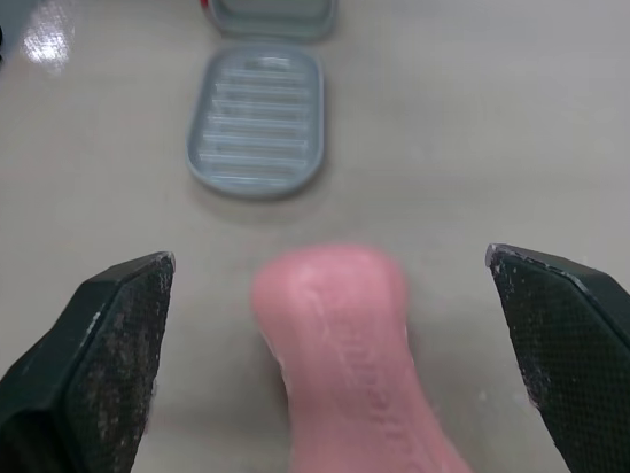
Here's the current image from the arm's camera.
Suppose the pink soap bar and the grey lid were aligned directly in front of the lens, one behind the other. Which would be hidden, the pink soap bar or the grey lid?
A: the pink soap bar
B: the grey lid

B

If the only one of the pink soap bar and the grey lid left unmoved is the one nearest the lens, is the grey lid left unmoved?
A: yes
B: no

B

